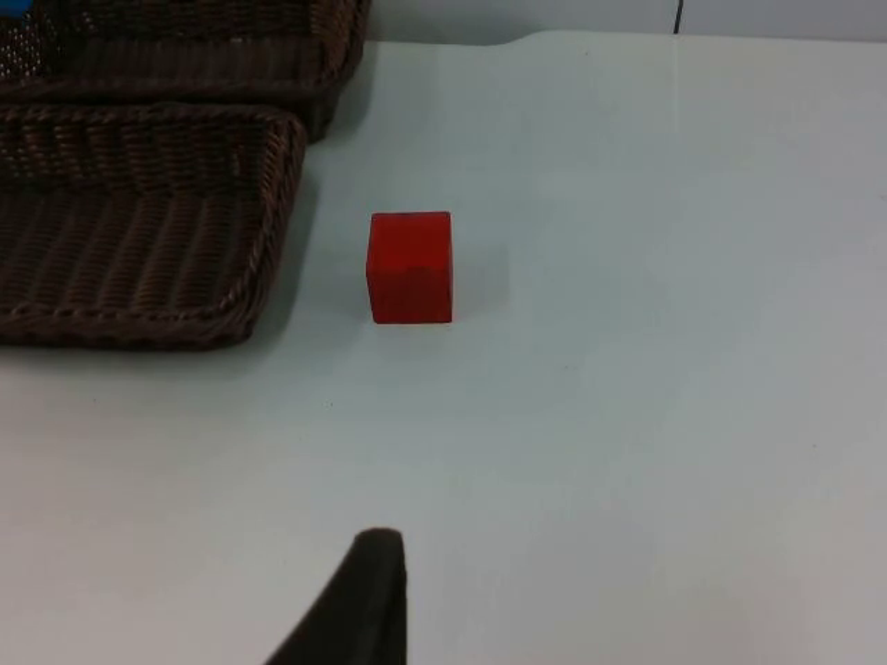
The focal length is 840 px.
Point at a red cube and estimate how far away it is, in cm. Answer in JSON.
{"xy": [410, 243], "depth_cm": 49.4}
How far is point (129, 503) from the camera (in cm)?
44.5
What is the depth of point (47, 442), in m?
0.473
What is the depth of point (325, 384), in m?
0.492
